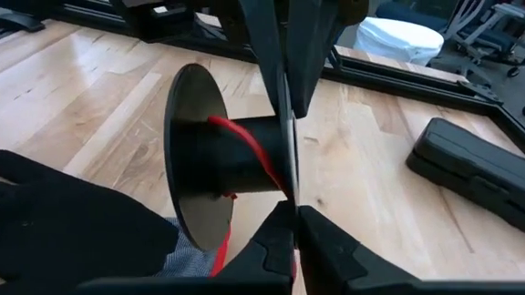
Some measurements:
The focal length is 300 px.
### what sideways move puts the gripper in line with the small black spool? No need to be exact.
left: 31 millimeters

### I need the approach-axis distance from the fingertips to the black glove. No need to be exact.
about 63 millimeters

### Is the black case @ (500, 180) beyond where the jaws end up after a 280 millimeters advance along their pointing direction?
no

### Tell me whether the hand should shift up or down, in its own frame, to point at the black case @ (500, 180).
down

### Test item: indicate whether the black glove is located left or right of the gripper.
left

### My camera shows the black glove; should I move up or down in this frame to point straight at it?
down

